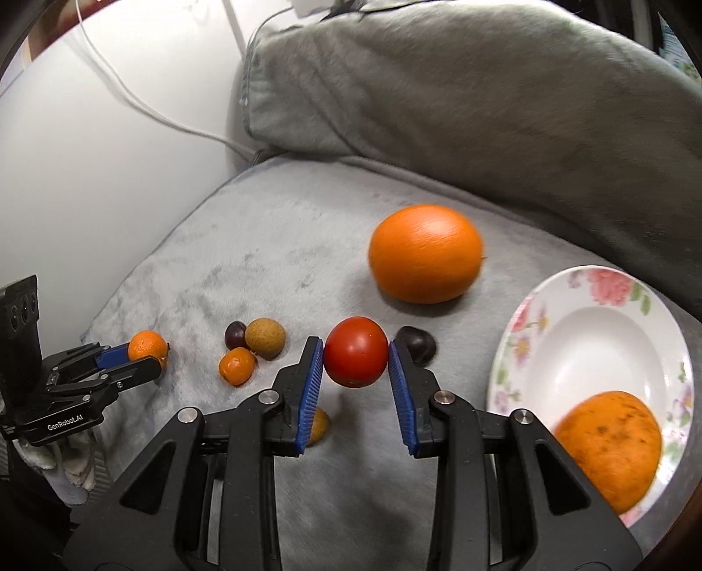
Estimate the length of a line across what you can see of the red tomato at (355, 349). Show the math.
Real size: about 3.3 cm
Endpoints: (355, 316), (355, 387)
Apparent size = 387 - 316 = 71 px
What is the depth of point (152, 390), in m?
0.175
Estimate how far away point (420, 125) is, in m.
0.223
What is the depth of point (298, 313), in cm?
20.4
